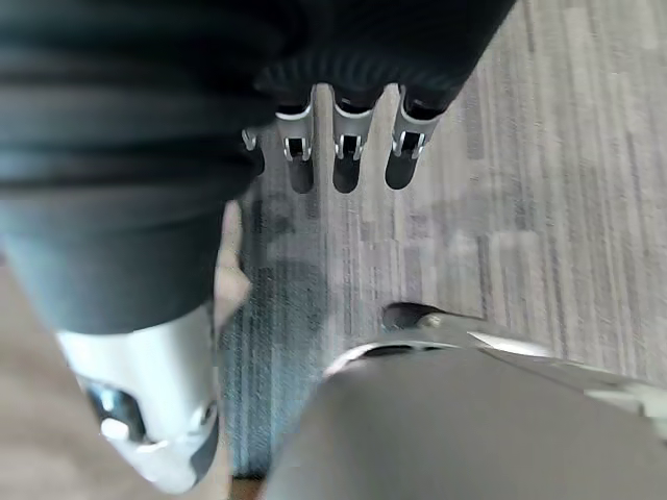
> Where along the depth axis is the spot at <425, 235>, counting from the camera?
56.0 cm
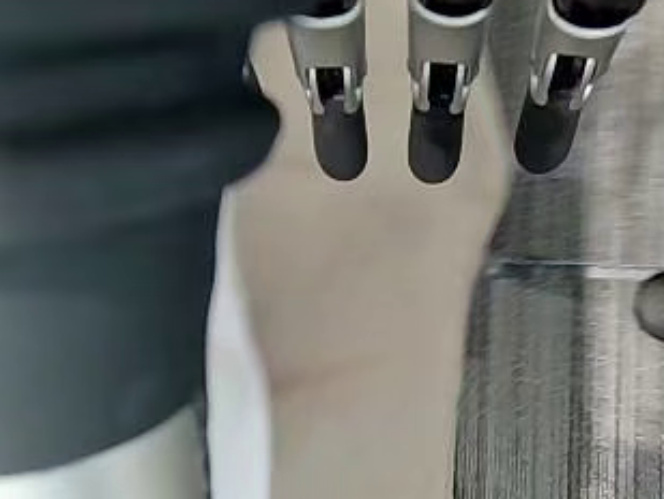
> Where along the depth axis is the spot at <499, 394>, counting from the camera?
57.7 cm
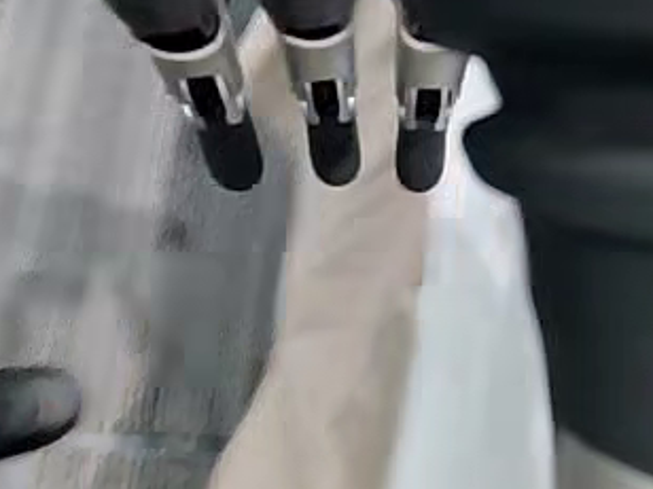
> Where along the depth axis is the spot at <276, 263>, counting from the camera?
63.1 cm
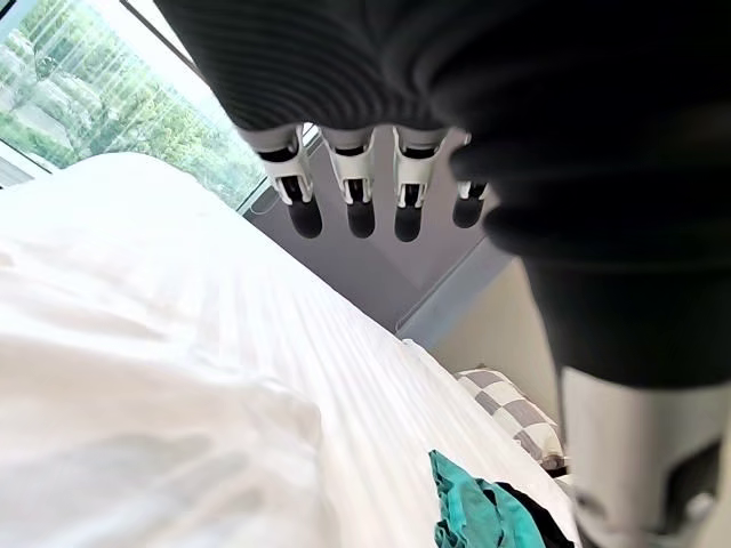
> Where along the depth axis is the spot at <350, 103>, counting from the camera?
7.7 cm
